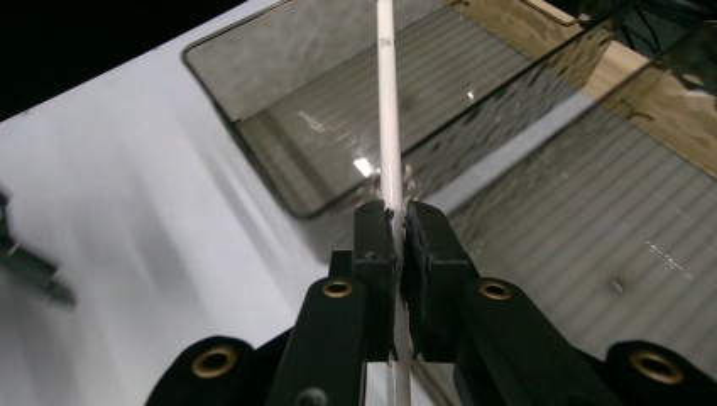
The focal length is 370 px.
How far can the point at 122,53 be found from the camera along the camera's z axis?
37.8 centimetres

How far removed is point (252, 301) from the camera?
0.768 ft

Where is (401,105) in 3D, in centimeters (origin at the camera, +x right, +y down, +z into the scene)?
(3.6, -8.0, 29.7)

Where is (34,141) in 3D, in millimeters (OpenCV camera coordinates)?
(-279, -55, 315)

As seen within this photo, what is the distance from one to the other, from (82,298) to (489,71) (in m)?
0.350

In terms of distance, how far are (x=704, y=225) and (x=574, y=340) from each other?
0.391 ft

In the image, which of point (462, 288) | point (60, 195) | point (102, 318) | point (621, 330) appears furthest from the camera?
point (60, 195)

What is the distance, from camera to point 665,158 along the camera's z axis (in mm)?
257

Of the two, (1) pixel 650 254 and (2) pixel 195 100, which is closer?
(1) pixel 650 254

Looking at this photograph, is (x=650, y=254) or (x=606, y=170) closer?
(x=650, y=254)

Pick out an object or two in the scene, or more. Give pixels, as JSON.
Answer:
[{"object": "chopstick", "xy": [388, 109]}]

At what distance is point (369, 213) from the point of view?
0.312 feet

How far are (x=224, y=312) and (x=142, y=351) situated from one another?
54mm

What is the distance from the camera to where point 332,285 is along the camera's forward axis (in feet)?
0.232

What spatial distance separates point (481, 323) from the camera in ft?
0.204

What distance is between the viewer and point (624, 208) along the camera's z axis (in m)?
0.241

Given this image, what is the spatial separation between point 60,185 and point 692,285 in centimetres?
44.6

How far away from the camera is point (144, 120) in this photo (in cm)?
31.4
